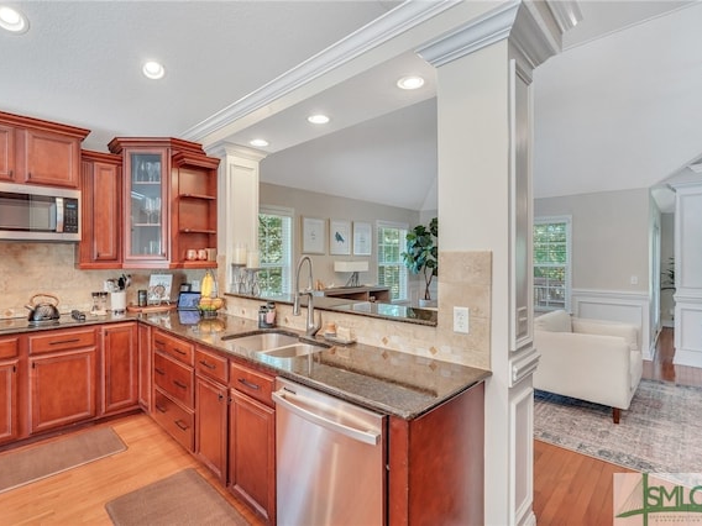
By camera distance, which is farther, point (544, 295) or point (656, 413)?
point (544, 295)

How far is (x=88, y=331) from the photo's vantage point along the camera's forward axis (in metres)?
2.98

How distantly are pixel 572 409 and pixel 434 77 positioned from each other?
322 cm

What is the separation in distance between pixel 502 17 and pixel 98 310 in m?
3.79

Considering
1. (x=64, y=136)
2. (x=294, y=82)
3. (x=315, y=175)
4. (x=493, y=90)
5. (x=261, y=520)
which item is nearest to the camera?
(x=493, y=90)

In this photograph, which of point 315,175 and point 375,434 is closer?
point 375,434

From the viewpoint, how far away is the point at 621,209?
223 inches

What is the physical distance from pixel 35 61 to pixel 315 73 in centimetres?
197

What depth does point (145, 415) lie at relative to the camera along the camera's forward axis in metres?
3.29

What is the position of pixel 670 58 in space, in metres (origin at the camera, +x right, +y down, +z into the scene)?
(3.05, -1.96, 3.61)

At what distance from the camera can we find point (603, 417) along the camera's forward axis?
332 centimetres

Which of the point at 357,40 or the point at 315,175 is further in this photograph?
the point at 315,175

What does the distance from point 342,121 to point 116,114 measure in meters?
1.98

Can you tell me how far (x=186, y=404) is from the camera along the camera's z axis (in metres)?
2.54

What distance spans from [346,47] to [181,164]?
206 cm

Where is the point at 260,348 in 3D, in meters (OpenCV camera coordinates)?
(-0.67, 0.63, 2.73)

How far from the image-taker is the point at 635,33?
338cm

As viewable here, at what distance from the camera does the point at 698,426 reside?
10.3 ft

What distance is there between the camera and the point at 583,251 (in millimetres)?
6026

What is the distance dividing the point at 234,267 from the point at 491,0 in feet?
9.41

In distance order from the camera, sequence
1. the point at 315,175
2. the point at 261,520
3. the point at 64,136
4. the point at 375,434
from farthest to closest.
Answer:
the point at 315,175
the point at 64,136
the point at 261,520
the point at 375,434

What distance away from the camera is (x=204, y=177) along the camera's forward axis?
3677 mm

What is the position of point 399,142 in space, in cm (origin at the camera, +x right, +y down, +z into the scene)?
(70, -173, 536)
